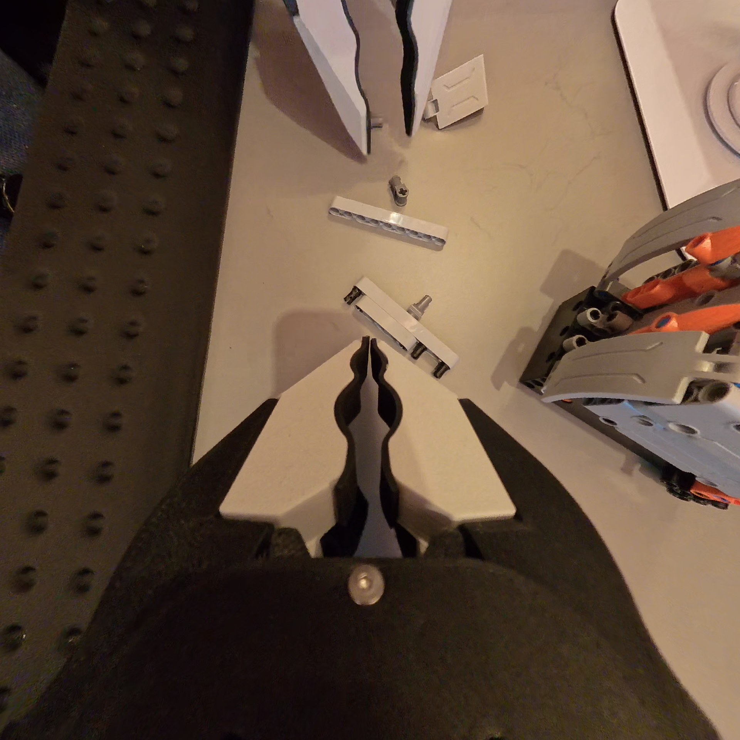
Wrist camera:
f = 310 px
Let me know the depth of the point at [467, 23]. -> about 21.5 cm
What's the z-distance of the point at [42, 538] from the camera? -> about 13.1 cm
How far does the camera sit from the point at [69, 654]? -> about 12.4 cm
